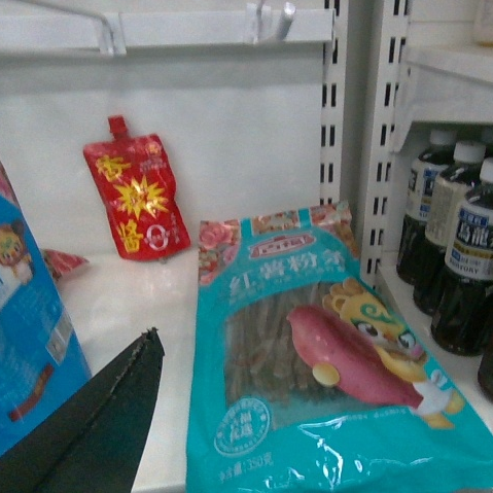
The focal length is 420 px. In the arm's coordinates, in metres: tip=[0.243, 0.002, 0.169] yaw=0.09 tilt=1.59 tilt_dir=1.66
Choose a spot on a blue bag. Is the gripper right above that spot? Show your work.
Blue bag: pixel (0, 319)
Going straight down, the gripper lands: below the picture
Offset right in the picture ≈ -0.198 m
Offset up in the picture ≈ 0.137 m
Picture right, in the arm's axes = (cos(yaw), sin(yaw)) = (cos(0.09), sin(0.09)) = (0.996, 0.090)
Picture up, in the arm's axes = (-sin(yaw), cos(yaw)) = (-0.090, 0.996)
Move = offset right × picture right + offset up × picture up = -0.198 × (0.996, 0.090) + 0.137 × (-0.090, 0.996) = (-0.210, 0.119) m
New position = tip + move = (0.243, 0.002) + (-0.210, 0.119) = (0.033, 0.121) m
Length of the move = √((-0.210)² + 0.119²) = 0.241 m
Lined up (within 0.02 m)? 0.241 ≥ 0.02, so no
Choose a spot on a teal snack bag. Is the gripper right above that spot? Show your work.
Teal snack bag: pixel (314, 381)
Going straight down, the gripper lands: below the picture
Offset right in the picture ≈ 0.006 m
Offset up in the picture ≈ 0.141 m
Picture right, in the arm's axes = (cos(yaw), sin(yaw)) = (cos(0.09), sin(0.09)) = (0.996, 0.090)
Picture up, in the arm's axes = (-sin(yaw), cos(yaw)) = (-0.090, 0.996)
Move = offset right × picture right + offset up × picture up = 0.006 × (0.996, 0.090) + 0.141 × (-0.090, 0.996) = (-0.007, 0.141) m
New position = tip + move = (0.243, 0.002) + (-0.007, 0.141) = (0.236, 0.143) m
Length of the move = √((-0.007)² + 0.141²) = 0.141 m
Lined up (within 0.02 m)? 0.141 ≥ 0.02, so no
